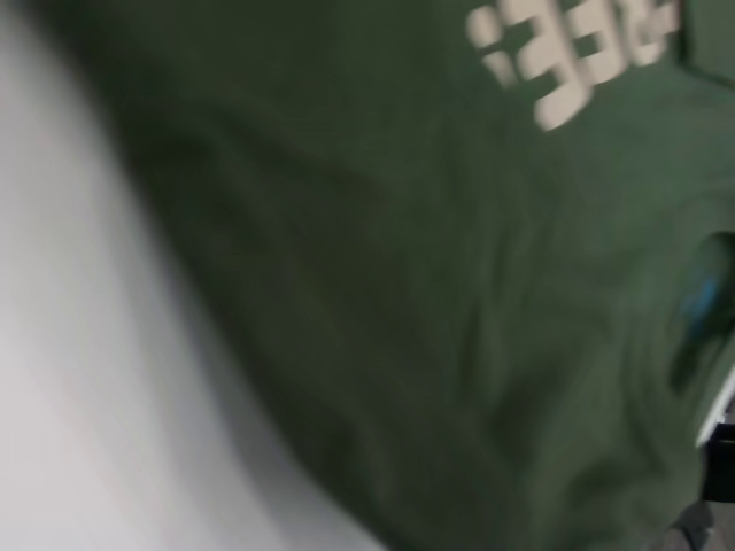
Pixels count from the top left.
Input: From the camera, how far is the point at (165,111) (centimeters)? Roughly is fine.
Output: 18 cm
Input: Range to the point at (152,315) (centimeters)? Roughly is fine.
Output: 18 cm
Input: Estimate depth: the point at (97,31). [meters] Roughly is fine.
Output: 0.17 m
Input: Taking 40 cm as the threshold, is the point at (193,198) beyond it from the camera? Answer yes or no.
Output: No
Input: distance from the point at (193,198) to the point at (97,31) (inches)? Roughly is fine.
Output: 2 in
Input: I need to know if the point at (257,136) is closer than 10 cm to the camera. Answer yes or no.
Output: No
